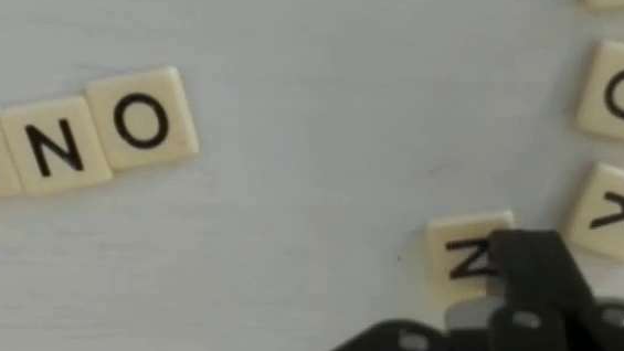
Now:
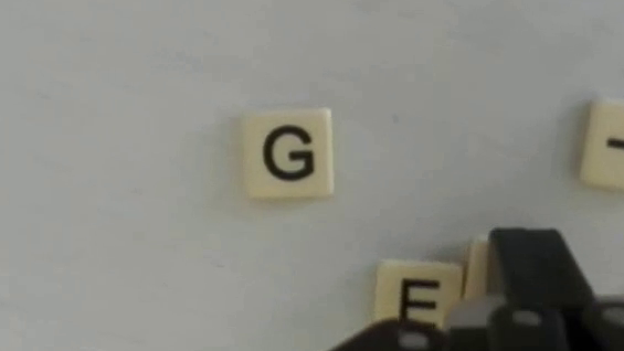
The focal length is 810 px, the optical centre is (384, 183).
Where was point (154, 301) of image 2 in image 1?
out of view
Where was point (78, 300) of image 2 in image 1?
out of view
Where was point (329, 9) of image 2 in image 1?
out of view
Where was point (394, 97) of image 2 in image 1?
out of view
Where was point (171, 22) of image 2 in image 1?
out of view
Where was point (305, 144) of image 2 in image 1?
out of view
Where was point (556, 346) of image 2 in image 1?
on the gripper
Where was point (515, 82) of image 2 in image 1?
out of view
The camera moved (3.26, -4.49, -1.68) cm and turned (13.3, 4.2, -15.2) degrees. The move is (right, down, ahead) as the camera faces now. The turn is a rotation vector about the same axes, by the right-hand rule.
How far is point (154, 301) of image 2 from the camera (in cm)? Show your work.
Match in image 1: out of view, so can't triangulate
Depth ~ 17.9 cm
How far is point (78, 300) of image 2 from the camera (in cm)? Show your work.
Match in image 1: out of view, so can't triangulate
Depth ~ 17.9 cm
